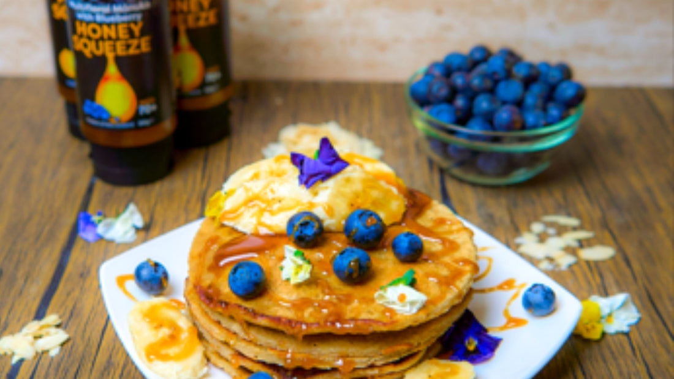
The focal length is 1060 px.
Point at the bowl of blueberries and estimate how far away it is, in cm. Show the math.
Position in the image: (494, 114)
Endpoints: (409, 112), (581, 115)
Size in pixels = sqrt((581 - 409)^2 + (115 - 112)^2) = 172 px
Physical size: about 9.2 cm
Depth = focal length * physical size / size in pixels = 1060 * 9.2 / 172 = 56.7 cm
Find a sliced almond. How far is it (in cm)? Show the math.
Position in the image: (562, 220)
Endpoints: (541, 217), (579, 223)
Size in pixels = sqrt((579 - 541)^2 + (223 - 217)^2) = 38 px
Physical size: about 2.0 cm
Depth = focal length * physical size / size in pixels = 1060 * 2.0 / 38 = 55.8 cm
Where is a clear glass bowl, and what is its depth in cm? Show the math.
Position in the image: (489, 146)
Endpoints: (420, 137), (553, 155)
Size in pixels = sqrt((553 - 420)^2 + (155 - 137)^2) = 134 px
Physical size: about 7.2 cm
Depth = focal length * physical size / size in pixels = 1060 * 7.2 / 134 = 57.0 cm
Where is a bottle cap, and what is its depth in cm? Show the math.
Position in the image: (133, 163)
Endpoints: (94, 166), (172, 159)
Size in pixels = sqrt((172 - 94)^2 + (166 - 159)^2) = 78 px
Physical size: about 4.2 cm
Depth = focal length * physical size / size in pixels = 1060 * 4.2 / 78 = 57.1 cm
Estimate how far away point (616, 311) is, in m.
0.487
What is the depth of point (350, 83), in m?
0.694
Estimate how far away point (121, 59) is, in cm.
52.4
